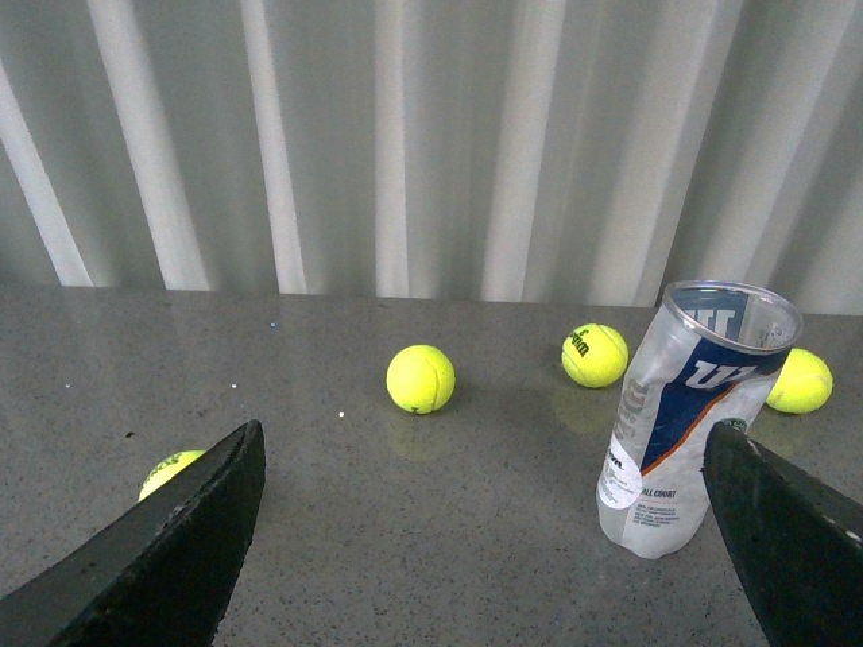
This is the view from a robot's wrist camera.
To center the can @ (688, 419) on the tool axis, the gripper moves 15.4 centimeters right and 14.9 centimeters down.
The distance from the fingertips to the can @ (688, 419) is 28.5 centimeters.
